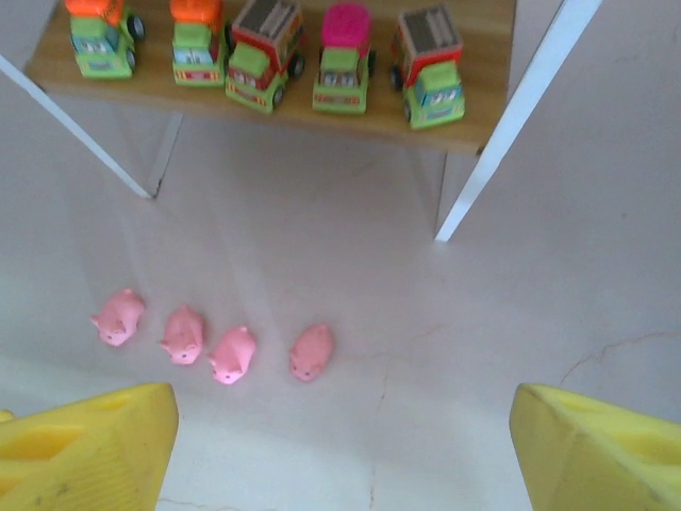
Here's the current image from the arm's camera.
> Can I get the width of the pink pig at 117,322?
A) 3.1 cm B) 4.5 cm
B) 4.5 cm
